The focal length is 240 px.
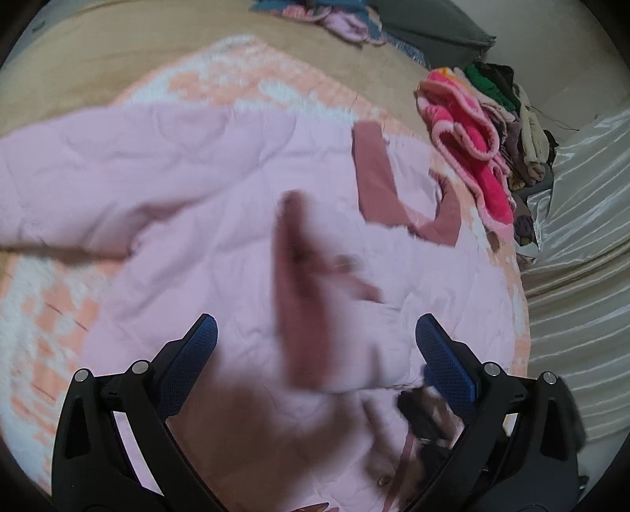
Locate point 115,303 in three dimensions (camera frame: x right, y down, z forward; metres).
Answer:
(-0.135, 0.036, 0.120)

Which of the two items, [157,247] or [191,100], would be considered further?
[191,100]

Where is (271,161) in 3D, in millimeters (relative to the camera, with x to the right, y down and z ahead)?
(-43, -88, 224)

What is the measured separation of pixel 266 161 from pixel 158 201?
0.368ft

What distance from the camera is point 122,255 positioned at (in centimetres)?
14.6

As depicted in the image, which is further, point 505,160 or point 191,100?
point 505,160

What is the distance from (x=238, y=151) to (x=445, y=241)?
0.301 metres

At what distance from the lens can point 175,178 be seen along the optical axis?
0.163 meters

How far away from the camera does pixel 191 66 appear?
0.264 metres

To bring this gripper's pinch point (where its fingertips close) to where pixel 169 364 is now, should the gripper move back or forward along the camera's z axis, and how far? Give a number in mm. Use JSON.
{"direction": "back", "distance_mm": 64}

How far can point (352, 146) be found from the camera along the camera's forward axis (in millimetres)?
283

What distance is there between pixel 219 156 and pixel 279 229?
8.8cm

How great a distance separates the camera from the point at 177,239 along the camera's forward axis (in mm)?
153

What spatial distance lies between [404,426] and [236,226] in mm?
246

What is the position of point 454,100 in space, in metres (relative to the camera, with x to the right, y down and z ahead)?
(0.415, -0.446, 0.525)

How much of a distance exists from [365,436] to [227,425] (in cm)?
12.0

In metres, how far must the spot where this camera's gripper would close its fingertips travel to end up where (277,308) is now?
0.056

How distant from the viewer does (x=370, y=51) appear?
0.704m

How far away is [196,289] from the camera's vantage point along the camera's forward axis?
0.497 ft

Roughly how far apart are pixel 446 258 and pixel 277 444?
25.8 centimetres

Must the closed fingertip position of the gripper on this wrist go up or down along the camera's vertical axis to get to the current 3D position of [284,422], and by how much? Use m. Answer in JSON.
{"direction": "down", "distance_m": 0.091}

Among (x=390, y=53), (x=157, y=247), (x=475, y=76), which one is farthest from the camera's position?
(x=475, y=76)

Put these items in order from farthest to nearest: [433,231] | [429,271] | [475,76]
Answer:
[475,76] > [433,231] > [429,271]

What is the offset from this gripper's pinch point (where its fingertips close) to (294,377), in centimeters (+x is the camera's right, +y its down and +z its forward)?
(-1.5, 5.9, 3.3)

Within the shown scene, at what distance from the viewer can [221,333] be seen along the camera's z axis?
0.153 m

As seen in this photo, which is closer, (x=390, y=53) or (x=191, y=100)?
(x=191, y=100)

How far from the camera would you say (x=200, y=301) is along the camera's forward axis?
15.0cm
